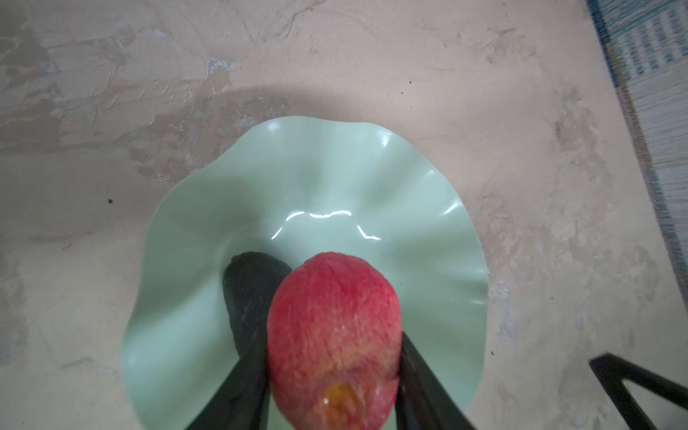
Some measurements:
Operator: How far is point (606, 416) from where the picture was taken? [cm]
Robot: 28.2cm
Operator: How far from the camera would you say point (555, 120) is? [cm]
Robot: 30.9cm
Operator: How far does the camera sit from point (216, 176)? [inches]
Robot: 5.9in
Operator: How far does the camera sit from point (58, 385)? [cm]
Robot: 15.7cm
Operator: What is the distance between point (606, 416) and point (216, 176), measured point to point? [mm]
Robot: 481mm
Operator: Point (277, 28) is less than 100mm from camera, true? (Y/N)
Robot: N
